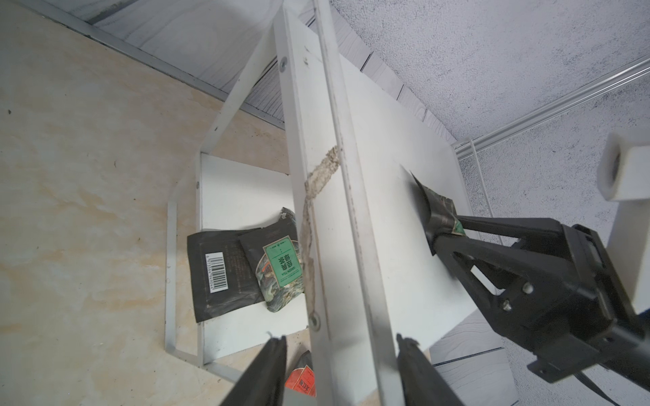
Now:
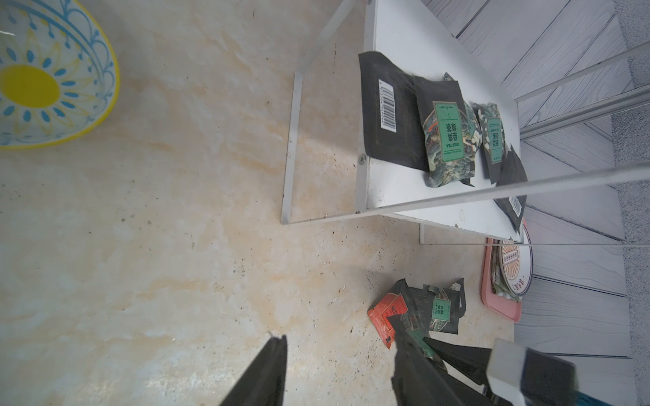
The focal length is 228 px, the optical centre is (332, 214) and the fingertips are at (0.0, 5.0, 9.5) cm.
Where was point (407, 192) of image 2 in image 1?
[249, 327]
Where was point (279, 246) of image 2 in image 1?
[165, 373]
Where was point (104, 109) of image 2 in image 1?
out of view
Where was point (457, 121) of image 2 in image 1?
[290, 250]
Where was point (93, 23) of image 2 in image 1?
out of view
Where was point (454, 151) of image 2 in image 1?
[290, 274]
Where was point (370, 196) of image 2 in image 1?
[206, 352]
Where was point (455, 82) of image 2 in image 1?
[288, 216]
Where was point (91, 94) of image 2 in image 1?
out of view
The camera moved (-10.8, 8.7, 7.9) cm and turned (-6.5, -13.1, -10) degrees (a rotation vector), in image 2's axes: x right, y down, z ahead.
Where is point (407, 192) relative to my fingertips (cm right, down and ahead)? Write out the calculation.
Match in image 1: (249, 327)
Lens distortion: small
With the camera's turn undone = (249, 327) rotated by (6.5, 13.1, 10) degrees = (292, 281)
Parallax in x = 292 - 407 = -115 px
Pixels from centre = 292 - 332 = -40 px
Depth = (focal length * move right - pixels from centre * move ahead) / parallax = (228 * (-10.8) - (-40) * 7.9) / (-115) = (-2462.4 - (-316)) / (-115) = -2146.4 / (-115) = 18.7 cm
Right of the camera = (x - centre x) * depth / focal length = (407 - 332) * 18.7 / 228 = 6.2 cm
Down from the camera = (y - centre y) * depth / focal length = (192 - 214) * 18.7 / 228 = -1.8 cm
Offset = (right, down, depth) - fingertips = (6.2, -1.8, 18.7) - (0.0, 5.0, 9.5) = (6.2, -6.8, 9.2) cm
Between the fingers? no
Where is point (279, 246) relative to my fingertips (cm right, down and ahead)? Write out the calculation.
Match in image 1: (165, 373)
Lens distortion: small
With the camera's turn undone = (165, 373) rotated by (6.5, 13.1, 10) degrees = (224, 299)
Parallax in x = 224 - 279 = -55 px
Pixels from centre = 224 - 332 = -108 px
Depth = (focal length * move right - pixels from centre * move ahead) / parallax = (228 * (-10.8) - (-108) * 7.9) / (-55) = (-2462.4 - (-853.2)) / (-55) = -1609.2 / (-55) = 29.3 cm
Right of the camera ≈ -6.9 cm
Down from the camera ≈ 3.8 cm
Offset = (right, down, depth) - fingertips = (-6.9, 3.8, 29.3) - (0.0, 5.0, 9.5) = (-6.9, -1.2, 19.8) cm
Between the fingers? no
